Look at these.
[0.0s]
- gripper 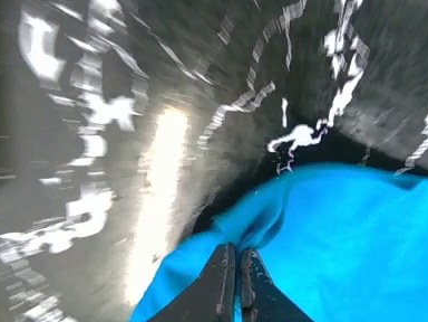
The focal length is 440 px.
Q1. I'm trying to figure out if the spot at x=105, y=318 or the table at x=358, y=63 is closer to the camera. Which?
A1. table at x=358, y=63

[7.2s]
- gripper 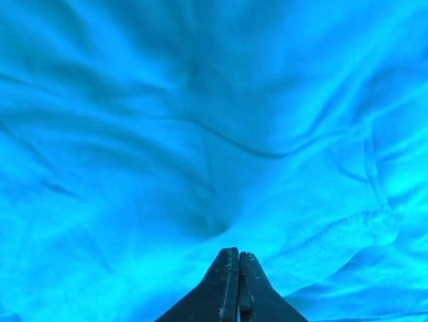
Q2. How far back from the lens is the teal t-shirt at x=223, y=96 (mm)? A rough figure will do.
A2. 138

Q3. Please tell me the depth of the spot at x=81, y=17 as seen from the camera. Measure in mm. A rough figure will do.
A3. 121

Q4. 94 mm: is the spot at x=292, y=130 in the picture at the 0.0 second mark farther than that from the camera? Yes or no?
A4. Yes.

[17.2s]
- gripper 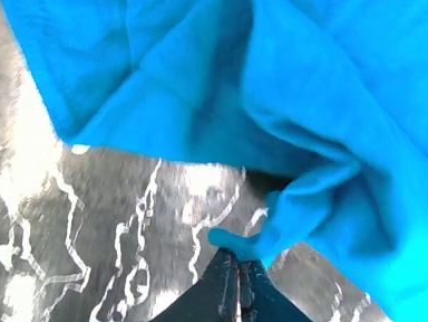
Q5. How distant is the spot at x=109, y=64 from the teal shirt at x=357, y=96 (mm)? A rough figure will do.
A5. 91

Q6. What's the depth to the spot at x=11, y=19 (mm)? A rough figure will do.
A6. 153

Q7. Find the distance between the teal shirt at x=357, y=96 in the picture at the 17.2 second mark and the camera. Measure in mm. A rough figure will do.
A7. 161

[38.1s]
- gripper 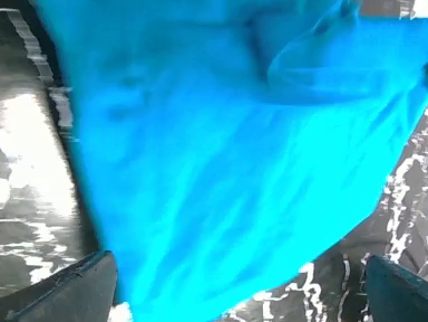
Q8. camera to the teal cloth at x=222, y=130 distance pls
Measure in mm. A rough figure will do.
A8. 217

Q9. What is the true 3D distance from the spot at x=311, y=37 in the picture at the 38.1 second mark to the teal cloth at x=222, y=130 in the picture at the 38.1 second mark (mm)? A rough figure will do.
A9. 60

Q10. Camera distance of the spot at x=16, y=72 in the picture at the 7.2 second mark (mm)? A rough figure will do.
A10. 133

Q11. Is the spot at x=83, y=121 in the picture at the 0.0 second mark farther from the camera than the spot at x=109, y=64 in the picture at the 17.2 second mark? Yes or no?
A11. Yes.

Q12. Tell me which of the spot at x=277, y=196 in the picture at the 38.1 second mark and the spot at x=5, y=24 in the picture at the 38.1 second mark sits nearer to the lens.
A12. spot at x=5, y=24 in the picture at the 38.1 second mark

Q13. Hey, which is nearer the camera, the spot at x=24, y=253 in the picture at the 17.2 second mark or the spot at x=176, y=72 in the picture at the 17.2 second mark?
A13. spot at x=176, y=72 in the picture at the 17.2 second mark

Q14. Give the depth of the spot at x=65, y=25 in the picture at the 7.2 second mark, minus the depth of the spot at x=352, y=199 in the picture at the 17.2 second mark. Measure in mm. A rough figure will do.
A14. -56

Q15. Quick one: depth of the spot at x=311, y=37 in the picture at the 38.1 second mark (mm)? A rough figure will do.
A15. 201

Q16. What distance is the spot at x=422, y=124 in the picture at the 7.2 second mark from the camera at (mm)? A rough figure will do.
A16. 145

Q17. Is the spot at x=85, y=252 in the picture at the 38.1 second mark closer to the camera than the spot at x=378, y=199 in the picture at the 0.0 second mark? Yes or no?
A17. No.

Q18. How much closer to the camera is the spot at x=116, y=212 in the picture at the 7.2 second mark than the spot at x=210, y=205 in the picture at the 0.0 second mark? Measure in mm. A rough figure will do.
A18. 33

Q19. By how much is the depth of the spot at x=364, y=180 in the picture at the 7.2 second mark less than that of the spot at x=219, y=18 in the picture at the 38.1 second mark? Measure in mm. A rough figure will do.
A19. 36

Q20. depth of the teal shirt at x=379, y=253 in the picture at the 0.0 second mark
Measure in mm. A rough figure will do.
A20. 187

